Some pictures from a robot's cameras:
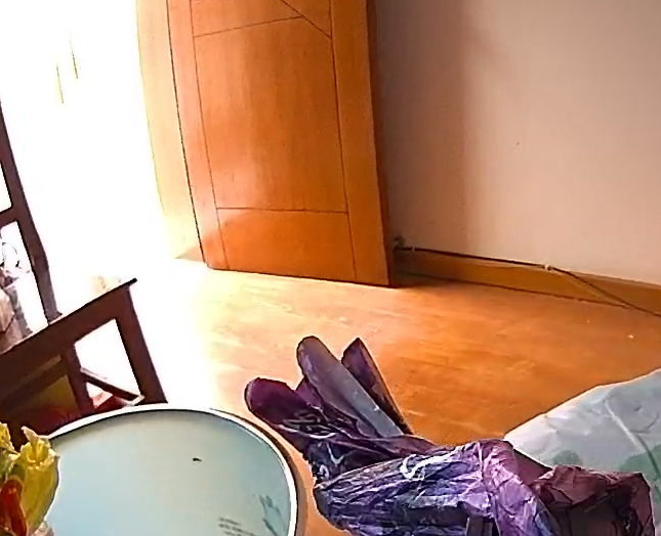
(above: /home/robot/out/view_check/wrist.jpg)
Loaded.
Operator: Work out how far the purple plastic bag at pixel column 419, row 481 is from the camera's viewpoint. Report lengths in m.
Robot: 0.13
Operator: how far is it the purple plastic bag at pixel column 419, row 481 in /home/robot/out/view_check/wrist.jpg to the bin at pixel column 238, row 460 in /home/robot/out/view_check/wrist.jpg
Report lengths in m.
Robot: 0.24
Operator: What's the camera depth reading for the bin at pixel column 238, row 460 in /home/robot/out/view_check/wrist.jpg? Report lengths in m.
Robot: 0.35
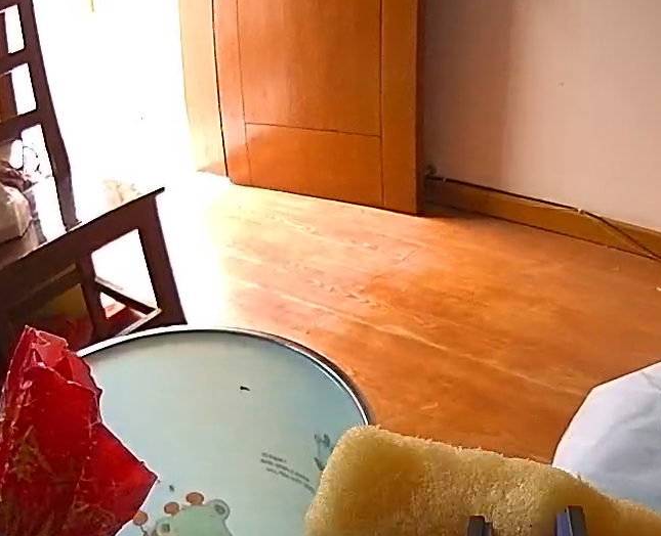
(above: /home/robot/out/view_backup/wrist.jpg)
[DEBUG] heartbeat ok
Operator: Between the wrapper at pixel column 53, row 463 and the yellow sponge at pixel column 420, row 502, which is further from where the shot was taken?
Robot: wrapper
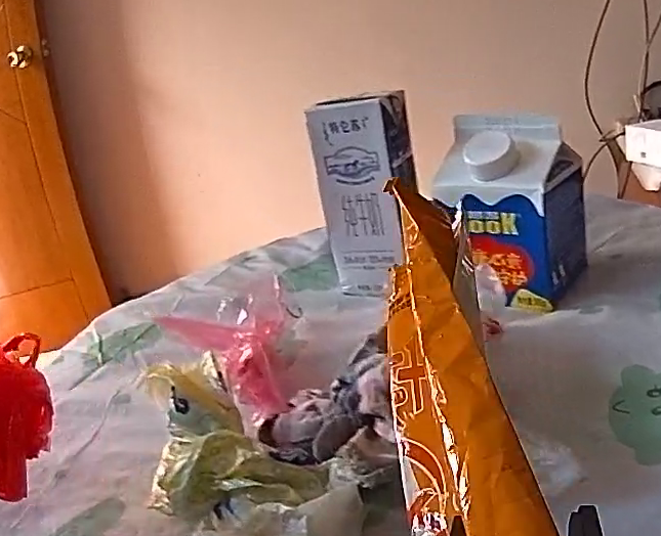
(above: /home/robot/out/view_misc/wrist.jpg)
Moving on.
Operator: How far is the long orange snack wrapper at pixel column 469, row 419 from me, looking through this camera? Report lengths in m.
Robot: 0.12
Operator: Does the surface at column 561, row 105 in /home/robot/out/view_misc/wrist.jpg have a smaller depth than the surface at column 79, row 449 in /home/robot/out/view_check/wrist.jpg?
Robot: no
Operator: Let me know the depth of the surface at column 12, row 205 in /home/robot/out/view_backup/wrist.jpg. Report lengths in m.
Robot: 0.95
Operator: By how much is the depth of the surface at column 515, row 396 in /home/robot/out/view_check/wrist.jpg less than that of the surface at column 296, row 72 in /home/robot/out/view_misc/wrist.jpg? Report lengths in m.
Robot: 0.41
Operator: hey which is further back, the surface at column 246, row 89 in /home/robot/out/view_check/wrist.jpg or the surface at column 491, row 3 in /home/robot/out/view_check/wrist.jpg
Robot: surface at column 246, row 89 in /home/robot/out/view_check/wrist.jpg
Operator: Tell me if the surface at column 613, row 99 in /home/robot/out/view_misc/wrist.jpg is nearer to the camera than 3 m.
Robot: yes
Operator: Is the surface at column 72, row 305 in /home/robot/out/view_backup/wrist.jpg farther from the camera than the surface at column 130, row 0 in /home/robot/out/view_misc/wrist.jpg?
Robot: no
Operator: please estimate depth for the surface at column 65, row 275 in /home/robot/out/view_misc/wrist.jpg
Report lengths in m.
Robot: 1.97
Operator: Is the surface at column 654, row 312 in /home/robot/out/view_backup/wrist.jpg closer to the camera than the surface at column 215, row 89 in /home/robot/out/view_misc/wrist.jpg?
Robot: yes
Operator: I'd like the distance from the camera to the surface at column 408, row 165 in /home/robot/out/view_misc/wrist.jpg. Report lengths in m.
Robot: 0.40
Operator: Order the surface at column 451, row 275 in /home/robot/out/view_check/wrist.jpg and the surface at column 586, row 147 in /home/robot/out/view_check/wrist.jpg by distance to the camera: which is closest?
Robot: surface at column 586, row 147 in /home/robot/out/view_check/wrist.jpg
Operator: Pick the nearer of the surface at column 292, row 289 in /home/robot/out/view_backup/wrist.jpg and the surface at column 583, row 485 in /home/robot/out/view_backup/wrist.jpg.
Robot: surface at column 583, row 485 in /home/robot/out/view_backup/wrist.jpg
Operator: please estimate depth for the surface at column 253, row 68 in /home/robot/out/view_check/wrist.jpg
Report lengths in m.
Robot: 1.91
